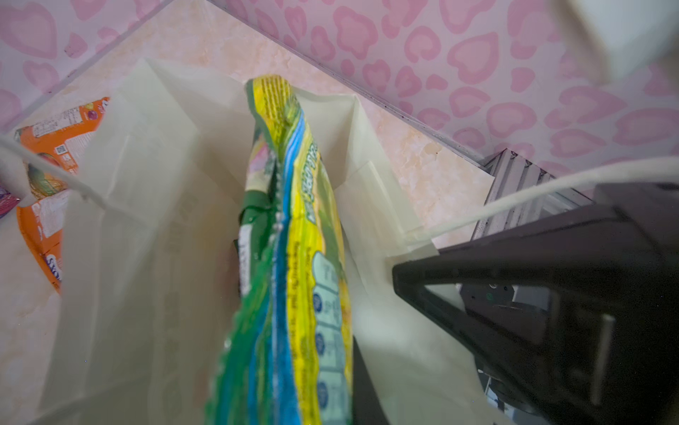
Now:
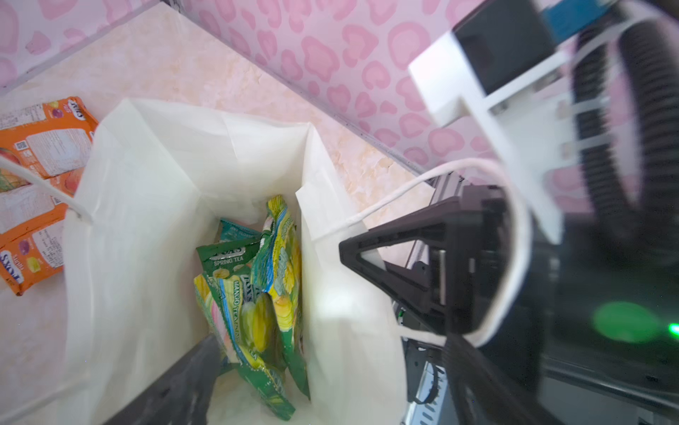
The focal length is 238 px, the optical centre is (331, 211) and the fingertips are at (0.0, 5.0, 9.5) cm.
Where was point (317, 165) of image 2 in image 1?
[364, 154]
